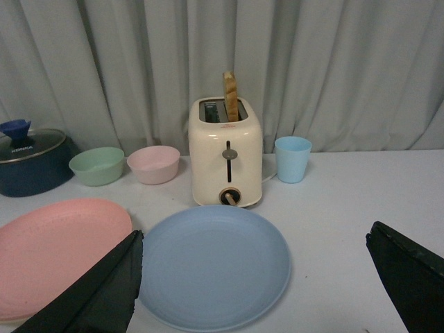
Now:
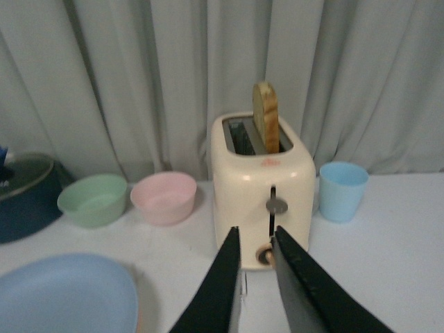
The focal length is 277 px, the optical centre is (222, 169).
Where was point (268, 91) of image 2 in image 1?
[229, 76]
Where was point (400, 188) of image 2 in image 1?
[345, 161]
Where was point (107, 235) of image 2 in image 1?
[108, 191]
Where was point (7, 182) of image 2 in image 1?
[30, 147]
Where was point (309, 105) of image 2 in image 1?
[269, 91]
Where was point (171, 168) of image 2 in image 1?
[160, 143]
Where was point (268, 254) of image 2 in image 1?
[227, 194]
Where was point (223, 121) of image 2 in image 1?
[200, 102]
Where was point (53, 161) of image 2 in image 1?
[65, 136]
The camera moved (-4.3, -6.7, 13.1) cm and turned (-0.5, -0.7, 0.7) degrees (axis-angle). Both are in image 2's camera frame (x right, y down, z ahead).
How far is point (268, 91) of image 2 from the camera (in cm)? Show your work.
Same point in image 1: (229, 76)
Lens distortion: small
Without the rotation = (229, 76) rotated by (0.5, 0.7, -0.7) degrees = (231, 73)
Disparity in x = 231 − 268 = -37 px
Pixels from centre = 231 − 222 = 9 px
Depth = (focal length × move right − pixels from centre × move ahead) / disparity = (277 × (-4.3) − 9 × 13.1) / (-37) = (-1191.1 − 117.9) / (-37) = -1309 / (-37) = 35.4 cm
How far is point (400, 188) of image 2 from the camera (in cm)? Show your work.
Same point in image 1: (345, 161)
Lens distortion: small
Without the rotation = (345, 161) rotated by (0.5, 0.7, -0.7) degrees = (349, 157)
Disparity in x = 349 − 400 = -51 px
Pixels from centre = 349 − 222 = 127 px
Depth = (focal length × move right − pixels from centre × move ahead) / disparity = (277 × (-4.3) − 127 × 13.1) / (-51) = (-1191.1 − 1663.7) / (-51) = -2854.8 / (-51) = 56.0 cm
